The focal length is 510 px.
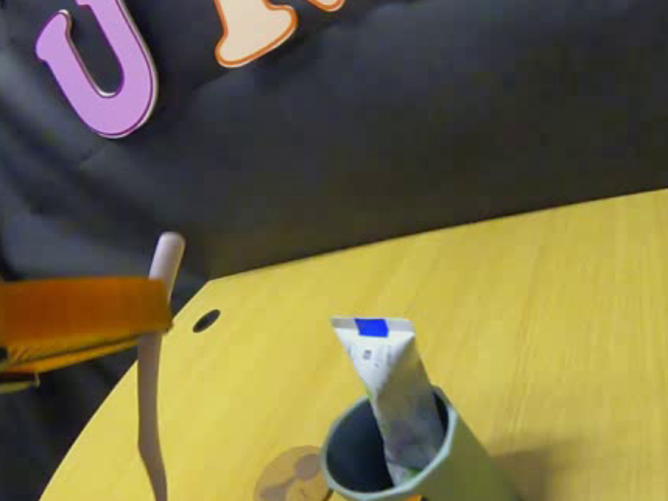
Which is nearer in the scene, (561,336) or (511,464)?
(511,464)

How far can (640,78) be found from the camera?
41.0 cm

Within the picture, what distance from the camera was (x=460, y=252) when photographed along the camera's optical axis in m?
0.55

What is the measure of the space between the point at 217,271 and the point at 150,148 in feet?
0.89

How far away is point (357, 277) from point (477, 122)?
10.03 inches

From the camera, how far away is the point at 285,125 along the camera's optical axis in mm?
650

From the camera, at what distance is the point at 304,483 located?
1.154 ft

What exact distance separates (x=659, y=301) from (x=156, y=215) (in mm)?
777

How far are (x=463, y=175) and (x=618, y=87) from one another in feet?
0.70

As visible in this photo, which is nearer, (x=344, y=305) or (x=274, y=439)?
(x=274, y=439)

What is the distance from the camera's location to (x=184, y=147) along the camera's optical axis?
733 mm

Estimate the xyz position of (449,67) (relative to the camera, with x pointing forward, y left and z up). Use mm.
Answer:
(509, -109, 229)

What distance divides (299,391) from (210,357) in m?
0.22

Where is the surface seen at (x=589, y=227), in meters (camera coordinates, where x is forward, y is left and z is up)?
(0.455, -0.255, 0.029)

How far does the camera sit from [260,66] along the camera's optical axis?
2.020 feet

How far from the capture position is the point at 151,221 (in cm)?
85.0

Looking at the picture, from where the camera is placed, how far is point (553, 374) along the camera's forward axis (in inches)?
12.25

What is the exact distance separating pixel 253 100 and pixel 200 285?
16.31 inches

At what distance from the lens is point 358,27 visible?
53.1 centimetres

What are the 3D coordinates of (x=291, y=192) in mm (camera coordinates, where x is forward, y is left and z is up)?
(708, 63, 92)

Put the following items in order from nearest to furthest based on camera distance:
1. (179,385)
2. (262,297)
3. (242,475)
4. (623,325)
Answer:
(623,325) → (242,475) → (179,385) → (262,297)

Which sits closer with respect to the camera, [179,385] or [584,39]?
[584,39]

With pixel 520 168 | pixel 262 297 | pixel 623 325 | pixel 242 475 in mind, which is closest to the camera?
pixel 623 325
